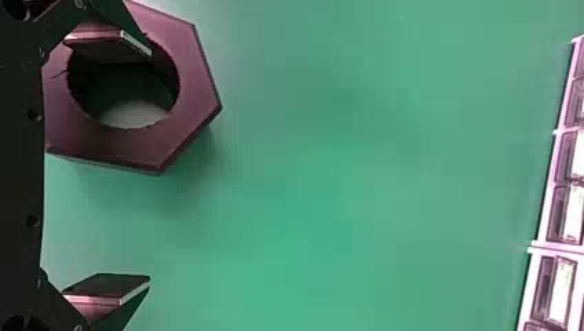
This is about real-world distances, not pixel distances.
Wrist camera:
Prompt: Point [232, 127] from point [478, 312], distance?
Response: 13.0 in

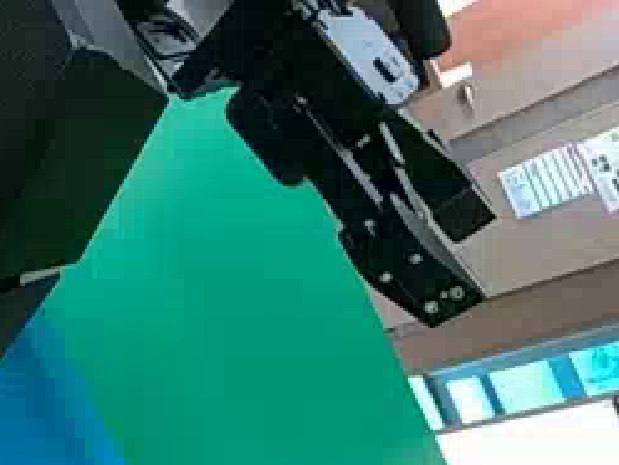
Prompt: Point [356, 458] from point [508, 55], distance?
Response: 79.6 in

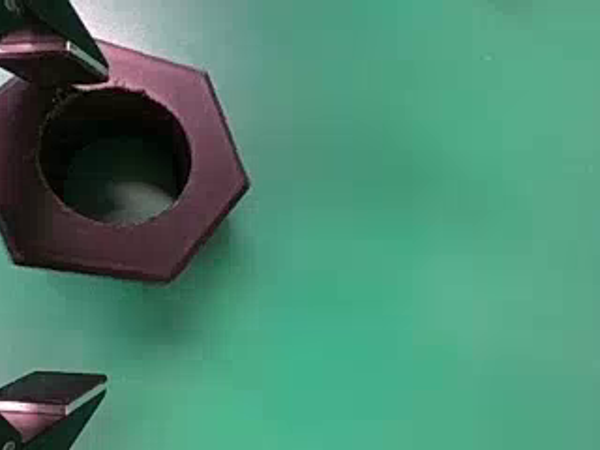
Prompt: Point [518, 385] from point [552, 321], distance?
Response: 2.2 in

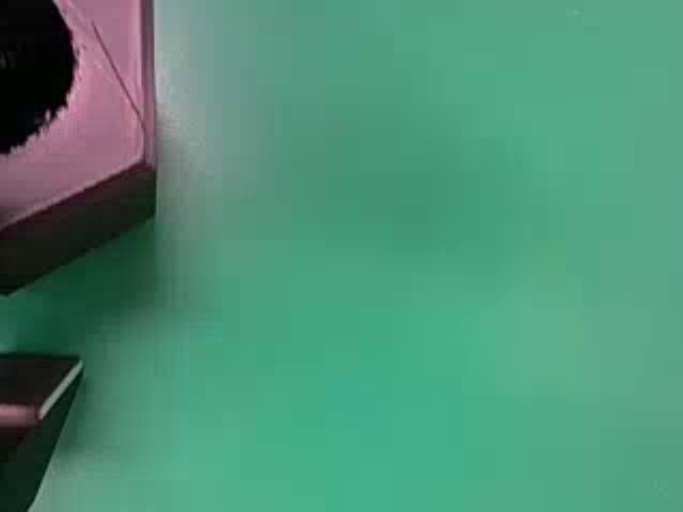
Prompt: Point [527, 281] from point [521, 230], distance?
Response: 1.0 in

